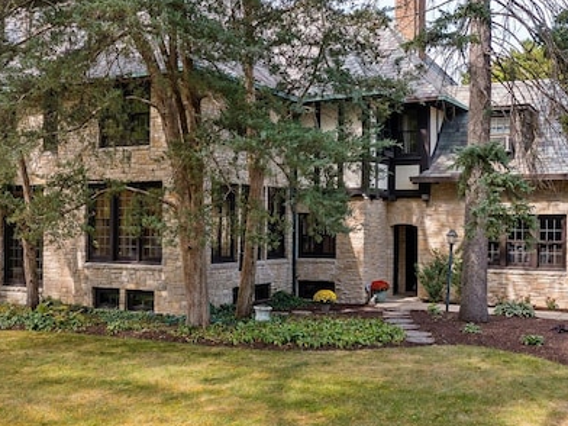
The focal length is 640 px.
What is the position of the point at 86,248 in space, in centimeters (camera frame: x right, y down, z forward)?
(-475, 85, 1519)

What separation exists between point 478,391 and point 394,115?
34.5 ft

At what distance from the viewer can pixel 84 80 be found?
10.8 metres

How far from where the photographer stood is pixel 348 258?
16.9 m

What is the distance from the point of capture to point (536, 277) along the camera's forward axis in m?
16.1

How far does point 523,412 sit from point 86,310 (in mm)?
10066

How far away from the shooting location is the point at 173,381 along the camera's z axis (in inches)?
338

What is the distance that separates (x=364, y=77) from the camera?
40.1ft

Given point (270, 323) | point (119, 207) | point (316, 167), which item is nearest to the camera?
point (316, 167)

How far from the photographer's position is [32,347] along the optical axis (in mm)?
10958

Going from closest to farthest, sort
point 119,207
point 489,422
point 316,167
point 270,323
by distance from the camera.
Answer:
point 489,422, point 316,167, point 270,323, point 119,207

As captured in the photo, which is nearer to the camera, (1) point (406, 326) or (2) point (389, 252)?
(1) point (406, 326)

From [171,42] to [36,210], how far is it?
3.68m

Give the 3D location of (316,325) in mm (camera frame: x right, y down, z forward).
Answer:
(604, 2098, 12093)

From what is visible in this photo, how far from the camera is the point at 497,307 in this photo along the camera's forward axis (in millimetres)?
14861

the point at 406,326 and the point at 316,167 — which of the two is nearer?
the point at 316,167

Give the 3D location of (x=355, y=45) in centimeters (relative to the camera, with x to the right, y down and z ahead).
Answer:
(134, -314, 1193)

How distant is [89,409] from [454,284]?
11.6 meters

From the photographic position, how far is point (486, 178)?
443 inches

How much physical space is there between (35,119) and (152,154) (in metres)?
3.79

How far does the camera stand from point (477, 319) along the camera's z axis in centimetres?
1307

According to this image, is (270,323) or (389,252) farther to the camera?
(389,252)

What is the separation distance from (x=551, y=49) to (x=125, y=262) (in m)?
9.98
